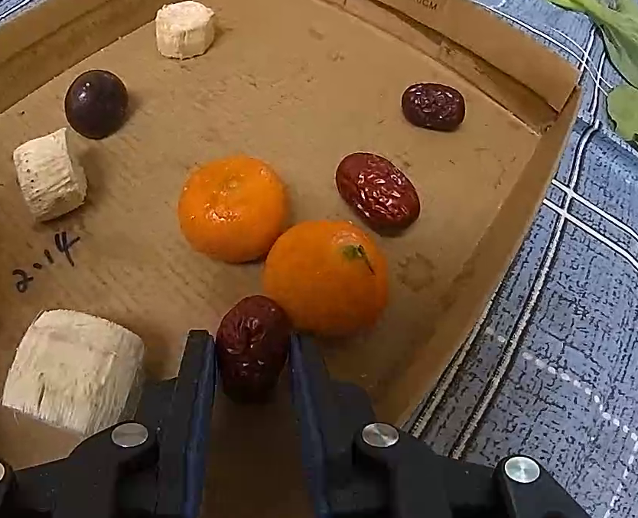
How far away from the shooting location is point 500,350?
0.152 metres

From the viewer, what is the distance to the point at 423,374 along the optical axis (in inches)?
4.59

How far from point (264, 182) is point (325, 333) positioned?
0.155 ft

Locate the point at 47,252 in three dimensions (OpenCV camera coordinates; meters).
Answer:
(-0.091, -0.001, 0.141)

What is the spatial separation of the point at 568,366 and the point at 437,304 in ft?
0.188

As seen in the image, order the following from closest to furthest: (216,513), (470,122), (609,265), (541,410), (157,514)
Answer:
(157,514) < (216,513) < (541,410) < (609,265) < (470,122)

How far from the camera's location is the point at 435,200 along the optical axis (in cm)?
17.6

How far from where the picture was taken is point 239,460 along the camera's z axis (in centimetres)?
12.3

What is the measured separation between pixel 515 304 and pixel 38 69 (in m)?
0.226

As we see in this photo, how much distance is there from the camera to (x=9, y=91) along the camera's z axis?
0.556ft

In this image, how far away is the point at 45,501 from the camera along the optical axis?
0.200 feet

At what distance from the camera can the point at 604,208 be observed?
0.191 metres

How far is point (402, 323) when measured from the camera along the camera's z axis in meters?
0.150

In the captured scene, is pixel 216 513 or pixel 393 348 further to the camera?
pixel 393 348

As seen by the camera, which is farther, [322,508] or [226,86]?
[226,86]

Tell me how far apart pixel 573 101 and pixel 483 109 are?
0.046 m

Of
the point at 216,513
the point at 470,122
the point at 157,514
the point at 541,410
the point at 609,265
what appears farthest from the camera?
the point at 470,122

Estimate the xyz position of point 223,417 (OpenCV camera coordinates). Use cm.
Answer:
(-2.6, 4.6, 12.8)

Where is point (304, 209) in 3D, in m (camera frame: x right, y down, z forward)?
(-0.005, -0.017, 0.165)

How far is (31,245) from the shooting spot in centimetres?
14.1

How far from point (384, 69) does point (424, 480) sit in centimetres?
18.8

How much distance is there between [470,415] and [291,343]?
0.219 feet

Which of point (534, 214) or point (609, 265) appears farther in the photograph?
point (609, 265)
